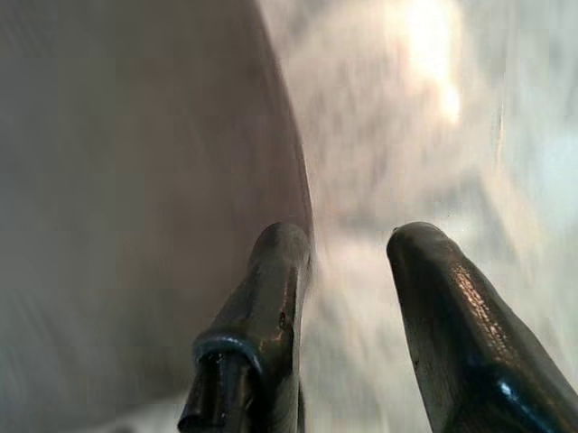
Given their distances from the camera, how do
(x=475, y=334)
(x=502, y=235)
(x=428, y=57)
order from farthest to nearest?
(x=428, y=57) > (x=502, y=235) > (x=475, y=334)

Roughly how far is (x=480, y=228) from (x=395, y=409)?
33.3 cm

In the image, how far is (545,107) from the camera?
67.4 centimetres

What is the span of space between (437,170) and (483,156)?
0.287ft

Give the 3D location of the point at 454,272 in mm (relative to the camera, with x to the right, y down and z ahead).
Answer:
(32, 12, 69)

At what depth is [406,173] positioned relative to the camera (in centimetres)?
66.5

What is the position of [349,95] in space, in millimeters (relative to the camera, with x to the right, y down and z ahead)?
(120, -231, 721)

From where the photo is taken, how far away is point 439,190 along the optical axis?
0.650 m

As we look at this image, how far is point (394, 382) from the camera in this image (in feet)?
1.899

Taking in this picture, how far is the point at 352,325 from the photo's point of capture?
1.992 feet

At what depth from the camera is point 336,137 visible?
27.53 inches

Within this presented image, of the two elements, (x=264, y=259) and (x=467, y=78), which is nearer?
(x=264, y=259)

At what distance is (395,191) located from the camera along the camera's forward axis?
0.658m

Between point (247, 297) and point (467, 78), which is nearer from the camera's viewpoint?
point (247, 297)

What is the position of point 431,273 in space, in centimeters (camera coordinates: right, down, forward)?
(2.8, 1.2, 7.1)

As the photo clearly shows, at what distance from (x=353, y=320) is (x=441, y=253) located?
56.7 cm

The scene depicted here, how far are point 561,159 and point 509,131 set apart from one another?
3.87 inches

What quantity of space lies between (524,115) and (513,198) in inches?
6.49

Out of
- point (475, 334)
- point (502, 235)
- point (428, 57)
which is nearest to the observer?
point (475, 334)

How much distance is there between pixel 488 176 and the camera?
2.130ft

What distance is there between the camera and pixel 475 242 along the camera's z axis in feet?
2.041

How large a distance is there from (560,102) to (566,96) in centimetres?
1.6
